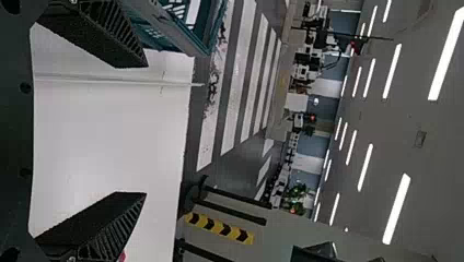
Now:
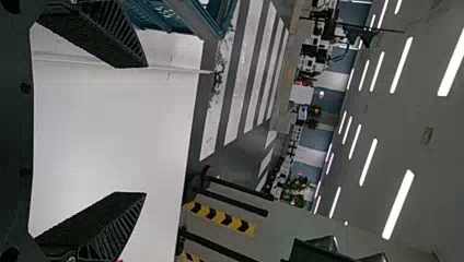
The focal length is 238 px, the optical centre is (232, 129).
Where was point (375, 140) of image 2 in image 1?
[371, 145]
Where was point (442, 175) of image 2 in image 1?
[437, 177]
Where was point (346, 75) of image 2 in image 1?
[339, 82]
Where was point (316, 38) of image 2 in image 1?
[309, 47]
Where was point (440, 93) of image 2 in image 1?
[430, 97]
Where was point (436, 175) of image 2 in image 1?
[431, 178]
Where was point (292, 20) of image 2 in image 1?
[284, 30]
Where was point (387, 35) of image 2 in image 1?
[377, 42]
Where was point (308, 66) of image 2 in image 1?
[301, 74]
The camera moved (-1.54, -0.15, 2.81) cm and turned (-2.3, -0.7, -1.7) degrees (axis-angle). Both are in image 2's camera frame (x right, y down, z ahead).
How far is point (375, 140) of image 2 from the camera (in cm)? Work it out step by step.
Same point in image 1: (371, 145)
Lens distortion: small
Without the rotation = (371, 145) rotated by (2.3, 0.7, 1.7) degrees = (374, 140)
Disparity in x = 374 - 375 = -1 px, too small to triangulate
Depth ≈ 576.1 cm
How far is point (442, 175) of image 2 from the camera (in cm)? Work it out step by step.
Same point in image 1: (437, 177)
Lens distortion: small
Without the rotation = (437, 177) rotated by (2.3, 0.7, 1.7) degrees = (439, 174)
Disparity in x = 439 - 442 = -3 px, too small to triangulate
Depth ≈ 279.9 cm
